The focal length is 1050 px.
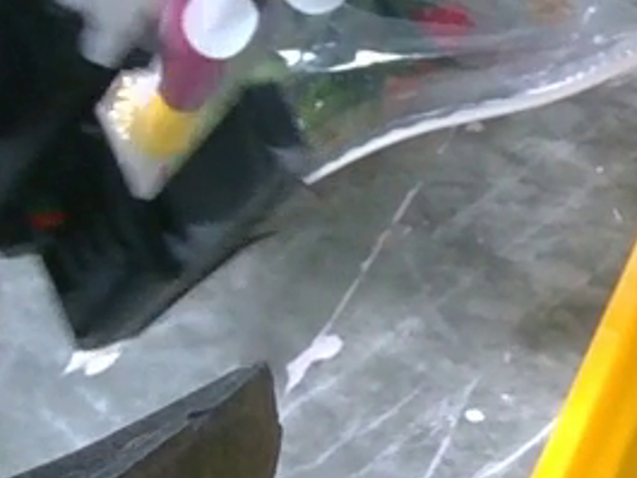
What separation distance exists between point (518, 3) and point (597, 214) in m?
0.10

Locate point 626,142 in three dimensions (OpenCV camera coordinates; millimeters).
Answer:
(141, -45, 468)

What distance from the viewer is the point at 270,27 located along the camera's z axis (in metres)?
0.43

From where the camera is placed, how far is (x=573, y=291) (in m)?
0.45

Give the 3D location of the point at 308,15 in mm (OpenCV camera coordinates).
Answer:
(-2, -88, 426)

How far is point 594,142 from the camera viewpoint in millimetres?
474

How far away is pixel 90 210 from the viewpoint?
10.45 inches

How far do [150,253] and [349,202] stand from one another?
10.70 inches

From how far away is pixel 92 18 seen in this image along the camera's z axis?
0.22 metres

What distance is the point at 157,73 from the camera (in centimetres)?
44.9

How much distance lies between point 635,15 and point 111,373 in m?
0.30

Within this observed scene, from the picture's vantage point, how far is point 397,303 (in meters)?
0.48

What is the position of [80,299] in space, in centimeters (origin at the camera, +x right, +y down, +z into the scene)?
(-5.5, 1.5, 27.6)

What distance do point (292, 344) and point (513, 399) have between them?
0.362 ft

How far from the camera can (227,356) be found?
51.3 centimetres

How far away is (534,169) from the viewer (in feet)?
1.58
